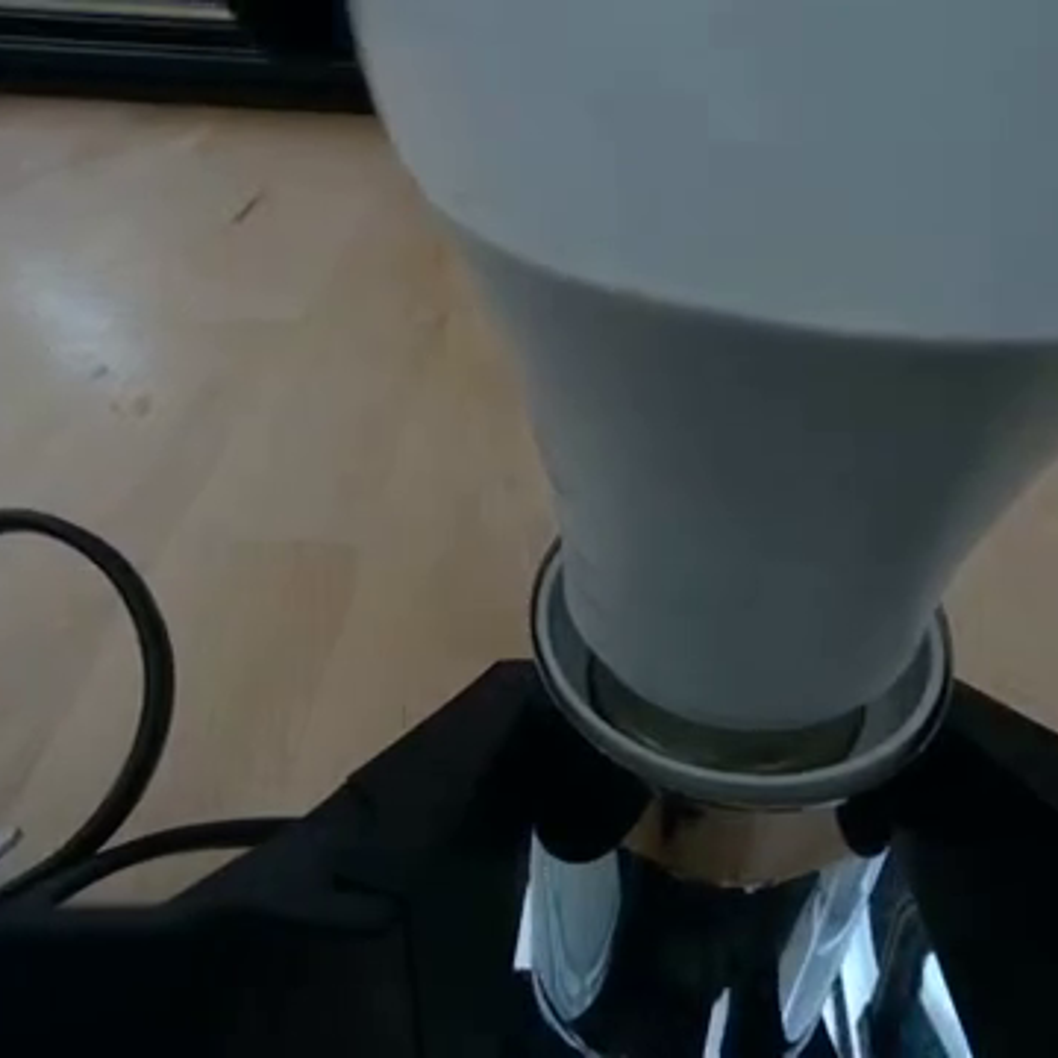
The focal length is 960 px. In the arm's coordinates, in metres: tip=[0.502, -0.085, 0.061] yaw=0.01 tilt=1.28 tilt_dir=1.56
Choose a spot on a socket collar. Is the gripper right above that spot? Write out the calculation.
Socket collar: pixel (756, 786)
Where the gripper would land: (660, 948)
Gap right in the image ≈ -0.001 m
Gap up in the image ≈ -0.026 m (as if seen from straight overhead; perspective puts the point's pixel above the landing spot)
Image right, in the arm's axes = (cos(yaw), sin(yaw)) = (cos(0.01), sin(0.01)) = (1.000, 0.010)
Image up, in the arm's axes = (-sin(yaw), cos(yaw)) = (-0.010, 1.000)
Move = gap right × image right + gap up × image up = -0.001 × (1.000, 0.010) + (-0.026) × (-0.010, 1.000) = (-0.001, -0.026) m
Goal = tip + move = (0.502, -0.085) + (-0.001, -0.026) = (0.501, -0.111) m
Distance to move = √((-0.001)² + (-0.026)²) = 0.026 m
Lined up (within 0.02 m)? 0.026 ≥ 0.02, so no
